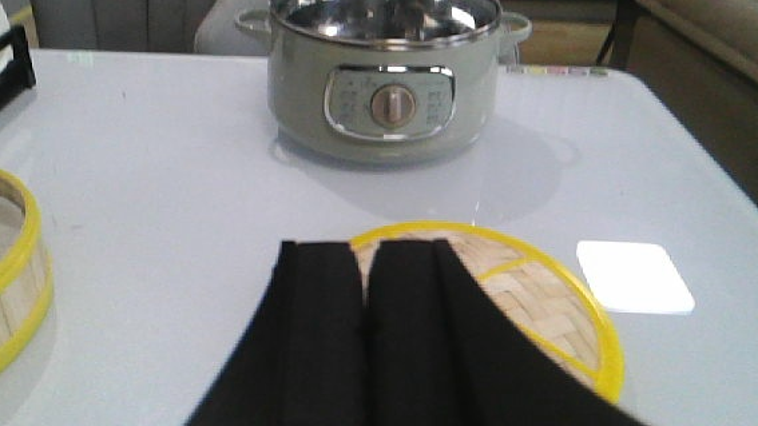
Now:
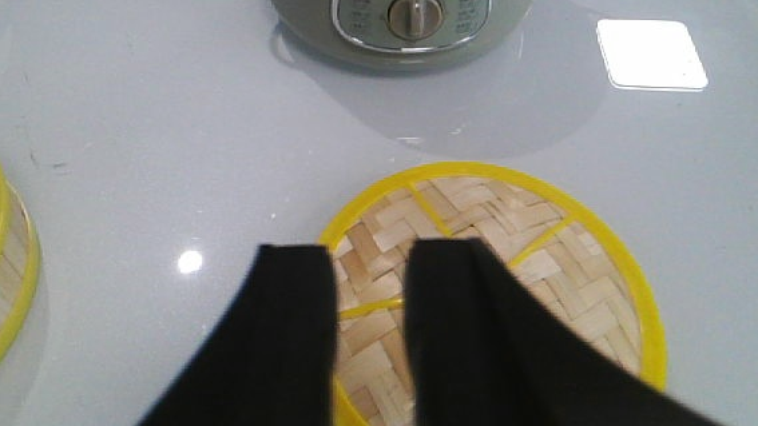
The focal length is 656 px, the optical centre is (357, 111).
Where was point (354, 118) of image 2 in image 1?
[341, 200]
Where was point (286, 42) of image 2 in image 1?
[283, 149]
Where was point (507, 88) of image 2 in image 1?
[474, 182]
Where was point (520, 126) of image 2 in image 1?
[486, 207]
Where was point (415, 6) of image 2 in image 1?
[392, 96]
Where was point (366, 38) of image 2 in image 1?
[353, 125]
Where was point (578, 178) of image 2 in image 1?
[539, 243]
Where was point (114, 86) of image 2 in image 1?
[131, 176]
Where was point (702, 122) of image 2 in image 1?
[644, 207]
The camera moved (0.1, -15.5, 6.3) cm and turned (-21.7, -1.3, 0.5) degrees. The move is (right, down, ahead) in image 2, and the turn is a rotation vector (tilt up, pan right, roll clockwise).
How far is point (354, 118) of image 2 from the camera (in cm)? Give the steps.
In image 1: (341, 200)
Lens distortion: small
With the camera's turn undone = (341, 200) rotated by (21.7, 1.3, -0.5) degrees = (356, -52)
Parallax in y = -52 − 118 = -170 px
Pixels from centre = -52 − 111 = -163 px
Depth = (focal length × move down − pixels from centre × move ahead) ÷ parallax = (656 × (-15.5) − (-163) × 6.3) ÷ (-170) = (-10168 − (-1026.9)) ÷ (-170) = -9141.1 ÷ (-170) = 53.8 cm
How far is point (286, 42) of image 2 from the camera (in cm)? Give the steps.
In image 1: (283, 149)
Lens distortion: small
With the camera's turn undone = (283, 149) rotated by (21.7, 1.3, -0.5) degrees = (294, -106)
Parallax in y = -106 − 42 = -148 px
Pixels from centre = -106 − 111 = -217 px
Depth = (focal length × move down − pixels from centre × move ahead) ÷ parallax = (656 × (-15.5) − (-217) × 6.3) ÷ (-148) = (-10168 − (-1367.1)) ÷ (-148) = -8800.9 ÷ (-148) = 59.5 cm
